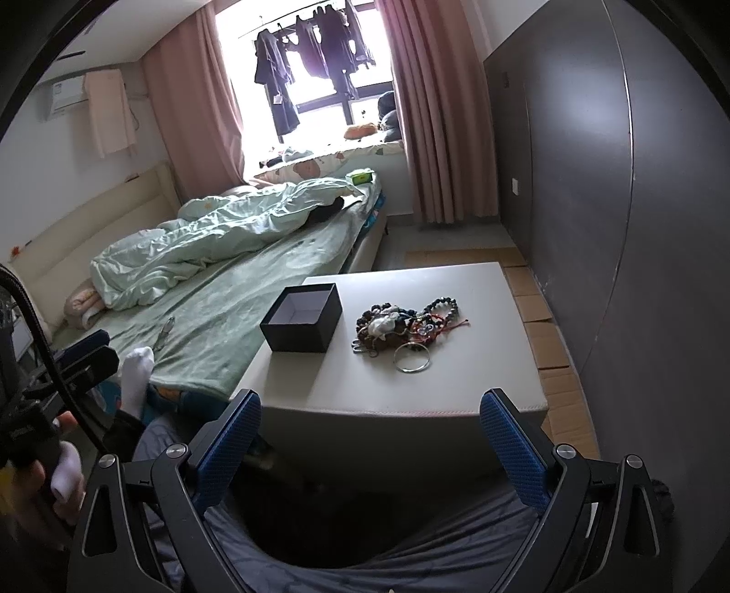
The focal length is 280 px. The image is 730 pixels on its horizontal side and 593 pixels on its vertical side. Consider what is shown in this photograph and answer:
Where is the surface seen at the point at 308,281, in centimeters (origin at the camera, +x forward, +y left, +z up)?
(62.9, 13.8, 7.4)

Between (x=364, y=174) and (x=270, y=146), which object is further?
(x=270, y=146)

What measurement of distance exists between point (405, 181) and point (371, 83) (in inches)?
53.50

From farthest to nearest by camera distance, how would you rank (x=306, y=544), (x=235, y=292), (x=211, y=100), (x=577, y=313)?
(x=211, y=100), (x=577, y=313), (x=235, y=292), (x=306, y=544)

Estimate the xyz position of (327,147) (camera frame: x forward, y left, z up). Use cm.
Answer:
(211.9, 35.7, 145.2)

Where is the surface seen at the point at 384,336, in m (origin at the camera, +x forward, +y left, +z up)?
(0.403, -0.023, -0.032)

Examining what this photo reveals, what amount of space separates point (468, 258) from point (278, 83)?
2.078m

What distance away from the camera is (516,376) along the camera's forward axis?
310 millimetres

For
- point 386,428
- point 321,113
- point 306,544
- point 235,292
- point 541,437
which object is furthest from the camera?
point 321,113

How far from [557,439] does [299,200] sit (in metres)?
1.192

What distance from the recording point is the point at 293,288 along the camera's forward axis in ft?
1.654

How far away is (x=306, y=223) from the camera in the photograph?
1006mm

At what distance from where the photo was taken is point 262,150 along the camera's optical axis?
2361 millimetres

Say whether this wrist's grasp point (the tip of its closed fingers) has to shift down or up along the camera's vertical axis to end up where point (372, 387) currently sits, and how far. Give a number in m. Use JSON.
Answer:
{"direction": "down", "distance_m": 0.058}

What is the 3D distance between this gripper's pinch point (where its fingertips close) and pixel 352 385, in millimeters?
242

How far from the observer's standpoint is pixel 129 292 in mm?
852

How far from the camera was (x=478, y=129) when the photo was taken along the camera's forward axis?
4.504 feet

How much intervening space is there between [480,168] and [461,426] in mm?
1724

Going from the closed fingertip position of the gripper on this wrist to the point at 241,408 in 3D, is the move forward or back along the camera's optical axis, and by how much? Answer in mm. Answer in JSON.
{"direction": "back", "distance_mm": 37}

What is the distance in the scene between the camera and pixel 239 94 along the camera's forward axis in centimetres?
157.9

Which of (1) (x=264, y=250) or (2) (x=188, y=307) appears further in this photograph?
(1) (x=264, y=250)

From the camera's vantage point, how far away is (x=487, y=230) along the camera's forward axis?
1.692m

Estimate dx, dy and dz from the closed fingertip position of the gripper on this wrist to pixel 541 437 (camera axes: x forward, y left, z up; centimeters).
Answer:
(-5.8, -5.4, -0.3)

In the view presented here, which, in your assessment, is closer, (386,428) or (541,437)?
(541,437)

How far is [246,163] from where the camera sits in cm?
181.2

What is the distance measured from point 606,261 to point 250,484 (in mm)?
998

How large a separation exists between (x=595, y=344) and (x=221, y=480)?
0.887 meters
